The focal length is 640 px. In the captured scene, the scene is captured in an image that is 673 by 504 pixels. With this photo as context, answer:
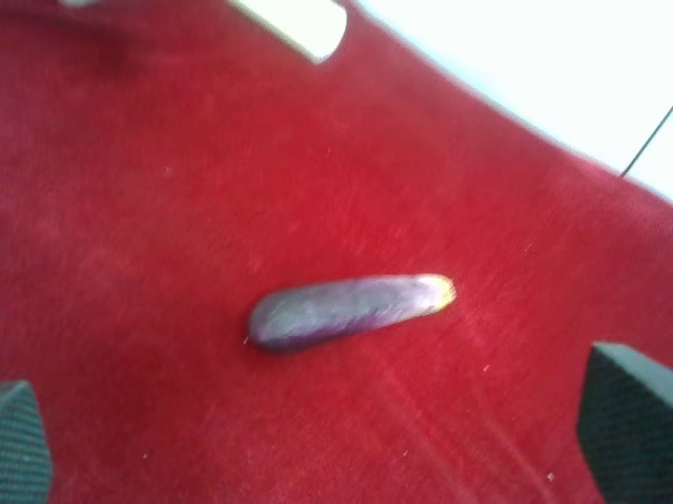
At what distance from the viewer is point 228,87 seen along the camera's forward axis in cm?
66.8

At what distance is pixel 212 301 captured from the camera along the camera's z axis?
0.522 metres

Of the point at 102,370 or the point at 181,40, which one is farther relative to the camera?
the point at 181,40

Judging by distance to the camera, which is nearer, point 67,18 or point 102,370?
point 102,370

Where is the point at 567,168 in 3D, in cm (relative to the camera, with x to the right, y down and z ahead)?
(24.3, -10.5, 70.7)

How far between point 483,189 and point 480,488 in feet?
1.021

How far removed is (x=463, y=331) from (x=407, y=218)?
0.127 m

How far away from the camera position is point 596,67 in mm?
677

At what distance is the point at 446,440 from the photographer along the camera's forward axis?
48.8 centimetres

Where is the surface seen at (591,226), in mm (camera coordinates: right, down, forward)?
(253, -40, 662)

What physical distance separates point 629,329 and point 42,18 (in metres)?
0.656

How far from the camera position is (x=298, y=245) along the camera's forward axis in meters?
0.571

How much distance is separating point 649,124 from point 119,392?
57.9cm

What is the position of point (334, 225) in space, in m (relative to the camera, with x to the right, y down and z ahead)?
(-0.008, -0.037, 0.593)

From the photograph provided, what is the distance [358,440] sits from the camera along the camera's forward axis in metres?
0.475

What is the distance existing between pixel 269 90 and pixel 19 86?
0.778ft

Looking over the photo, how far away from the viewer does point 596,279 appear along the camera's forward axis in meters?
0.618

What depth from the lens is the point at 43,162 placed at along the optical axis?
569 millimetres

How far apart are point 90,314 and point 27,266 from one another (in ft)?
0.221

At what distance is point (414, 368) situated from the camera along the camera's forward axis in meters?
0.520
